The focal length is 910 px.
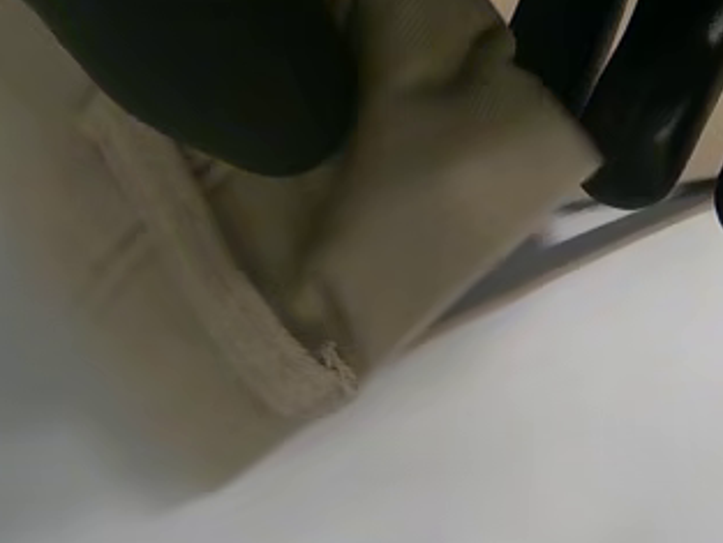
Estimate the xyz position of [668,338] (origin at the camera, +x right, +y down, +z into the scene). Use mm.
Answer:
(109, 24, 312)

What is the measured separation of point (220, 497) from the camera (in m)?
0.22

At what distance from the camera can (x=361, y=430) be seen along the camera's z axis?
9.54 inches

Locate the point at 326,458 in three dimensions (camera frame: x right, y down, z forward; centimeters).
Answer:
(-0.8, 4.7, 23.5)

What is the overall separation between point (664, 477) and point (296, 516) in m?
0.13

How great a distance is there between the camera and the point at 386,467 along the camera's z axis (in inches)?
9.55

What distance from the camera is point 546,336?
28.3cm

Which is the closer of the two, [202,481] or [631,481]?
[202,481]

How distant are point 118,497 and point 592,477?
141 millimetres

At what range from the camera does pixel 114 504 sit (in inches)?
8.19

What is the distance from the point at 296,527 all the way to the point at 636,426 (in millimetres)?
124

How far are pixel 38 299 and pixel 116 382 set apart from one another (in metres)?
0.03

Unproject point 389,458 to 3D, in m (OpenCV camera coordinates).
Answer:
(0.008, 0.049, 0.244)

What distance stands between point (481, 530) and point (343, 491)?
4.4 centimetres

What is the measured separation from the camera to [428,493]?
247mm

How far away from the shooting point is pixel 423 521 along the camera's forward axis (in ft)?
0.80

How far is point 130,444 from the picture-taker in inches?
8.37

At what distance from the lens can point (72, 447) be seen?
0.21 m

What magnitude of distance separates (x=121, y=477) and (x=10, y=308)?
0.04 meters
